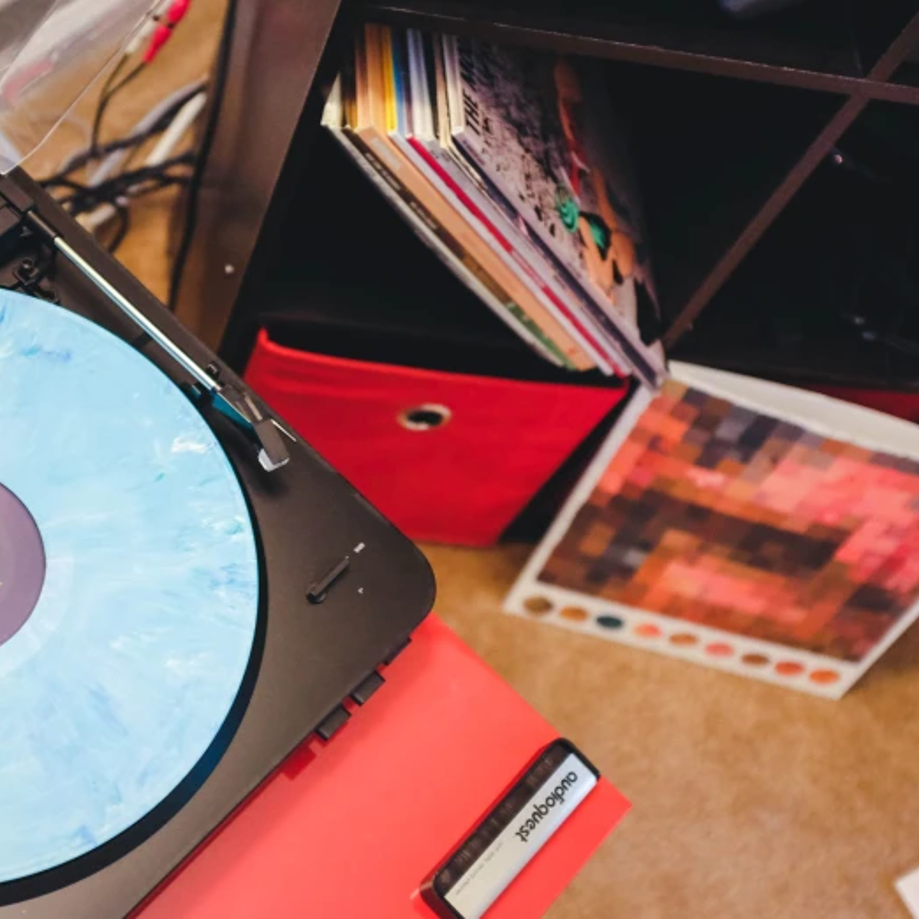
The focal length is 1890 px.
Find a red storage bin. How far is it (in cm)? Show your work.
Pixel: (430, 435)
Opposite edges: (247, 382), (564, 460)
Size in the image = sqrt((564 - 247)^2 + (460 - 382)^2) = 326 px
Physical size: about 22.5 cm
Distance from the camera = focal length * physical size / size in the image = 1890 * 22.5 / 326 = 130.4 cm
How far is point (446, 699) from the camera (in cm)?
99.1
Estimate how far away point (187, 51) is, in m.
1.562
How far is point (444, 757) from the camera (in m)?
0.981
